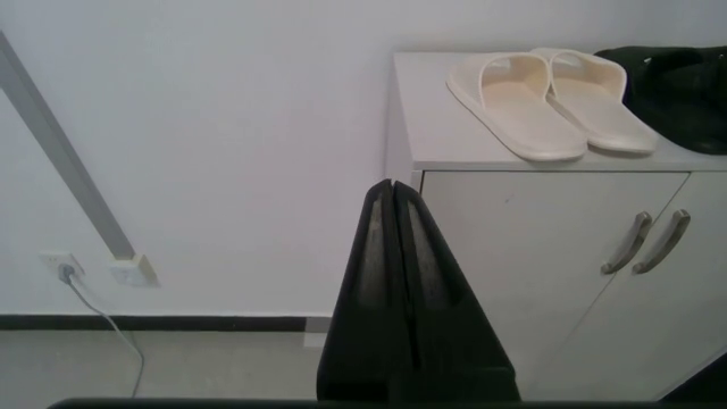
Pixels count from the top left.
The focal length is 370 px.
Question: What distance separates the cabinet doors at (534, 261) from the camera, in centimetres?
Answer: 44.7 cm

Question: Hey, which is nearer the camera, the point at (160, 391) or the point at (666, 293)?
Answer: The point at (666, 293)

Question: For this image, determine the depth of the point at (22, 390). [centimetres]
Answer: 96.2 cm

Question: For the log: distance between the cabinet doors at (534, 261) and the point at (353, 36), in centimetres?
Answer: 41.8 cm

